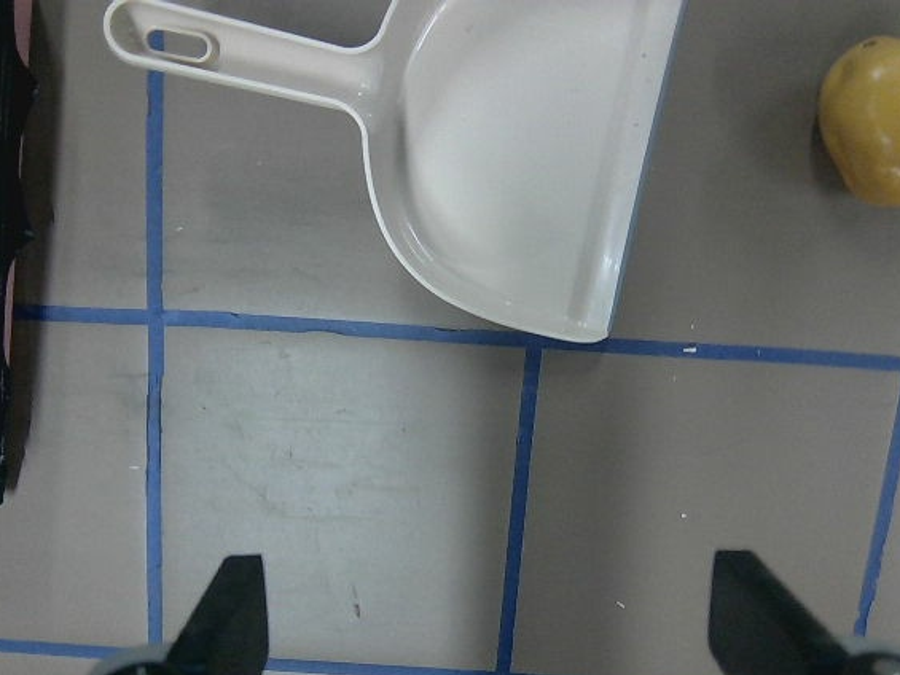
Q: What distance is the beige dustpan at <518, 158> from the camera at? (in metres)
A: Approximately 0.442 m.
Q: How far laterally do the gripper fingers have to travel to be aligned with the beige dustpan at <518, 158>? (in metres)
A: From here, 0.031 m to the right.
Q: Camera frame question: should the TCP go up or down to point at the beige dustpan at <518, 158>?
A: Up.
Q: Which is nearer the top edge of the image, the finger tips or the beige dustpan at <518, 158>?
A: The beige dustpan at <518, 158> is nearer the top of the image than the finger tips.
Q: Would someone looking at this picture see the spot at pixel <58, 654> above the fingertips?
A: No.
